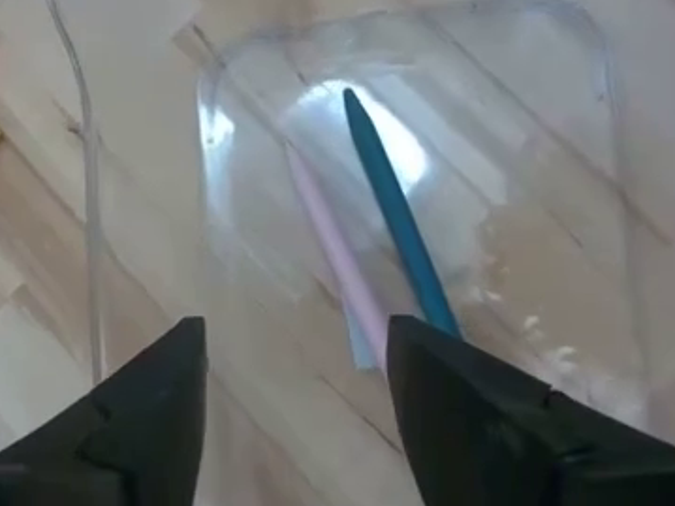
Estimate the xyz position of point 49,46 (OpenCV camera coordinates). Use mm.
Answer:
(-120, -86, 236)

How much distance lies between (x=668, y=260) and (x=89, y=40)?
229 millimetres

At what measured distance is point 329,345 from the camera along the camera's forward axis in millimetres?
226

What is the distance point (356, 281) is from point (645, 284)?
9.6cm

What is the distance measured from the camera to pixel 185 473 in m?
0.084

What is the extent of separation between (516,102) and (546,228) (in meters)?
0.046

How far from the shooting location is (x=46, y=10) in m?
0.237

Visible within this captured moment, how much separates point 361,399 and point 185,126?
0.402 ft

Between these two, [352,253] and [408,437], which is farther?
[352,253]

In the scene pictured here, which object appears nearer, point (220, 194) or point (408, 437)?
point (408, 437)

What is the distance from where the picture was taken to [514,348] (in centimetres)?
22.4

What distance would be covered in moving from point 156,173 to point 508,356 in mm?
145

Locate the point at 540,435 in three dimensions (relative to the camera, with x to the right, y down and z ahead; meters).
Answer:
(0.020, 0.019, 0.067)

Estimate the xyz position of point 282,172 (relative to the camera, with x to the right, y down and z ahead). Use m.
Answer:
(-0.021, -0.031, 0.230)

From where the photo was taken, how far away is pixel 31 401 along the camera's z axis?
22.9cm

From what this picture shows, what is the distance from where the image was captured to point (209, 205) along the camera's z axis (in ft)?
0.756

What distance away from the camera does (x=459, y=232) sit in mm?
227

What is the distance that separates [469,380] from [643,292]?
0.166 m

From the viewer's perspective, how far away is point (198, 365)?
9.0 centimetres

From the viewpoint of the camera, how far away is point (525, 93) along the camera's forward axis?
0.750 feet

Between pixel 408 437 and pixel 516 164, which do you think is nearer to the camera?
pixel 408 437
